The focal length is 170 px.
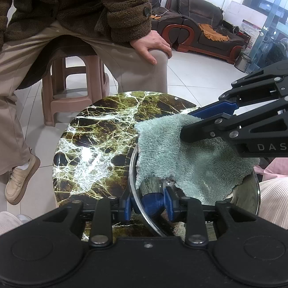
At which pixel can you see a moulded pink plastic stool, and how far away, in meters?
[69, 88], 1.098 meters

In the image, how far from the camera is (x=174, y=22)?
1577 mm

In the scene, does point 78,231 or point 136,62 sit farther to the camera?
point 136,62

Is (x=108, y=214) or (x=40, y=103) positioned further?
(x=40, y=103)

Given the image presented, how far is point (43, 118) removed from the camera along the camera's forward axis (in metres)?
0.88

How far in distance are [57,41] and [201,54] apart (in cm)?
210.2

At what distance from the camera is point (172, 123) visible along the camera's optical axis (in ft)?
0.56

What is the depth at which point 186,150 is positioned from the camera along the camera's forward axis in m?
0.17

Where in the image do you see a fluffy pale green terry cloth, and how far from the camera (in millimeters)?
(189, 159), 174 millimeters

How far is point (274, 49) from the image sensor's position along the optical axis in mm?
1810

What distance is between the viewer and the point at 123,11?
0.35 meters

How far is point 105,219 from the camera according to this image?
0.08 meters

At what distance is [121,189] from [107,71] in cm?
137.3

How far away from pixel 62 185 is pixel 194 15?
2.58m

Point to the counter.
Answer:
[92, 142]

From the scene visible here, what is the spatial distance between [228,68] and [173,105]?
229.5cm

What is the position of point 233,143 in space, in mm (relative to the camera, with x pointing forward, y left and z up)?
(111, -67, 1)

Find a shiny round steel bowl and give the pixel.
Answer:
(142, 212)

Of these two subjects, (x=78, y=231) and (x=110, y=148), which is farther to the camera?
(x=110, y=148)

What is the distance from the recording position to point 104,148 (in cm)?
22.2

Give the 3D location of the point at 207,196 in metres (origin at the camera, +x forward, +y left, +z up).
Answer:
(0.169, -0.070, -0.058)
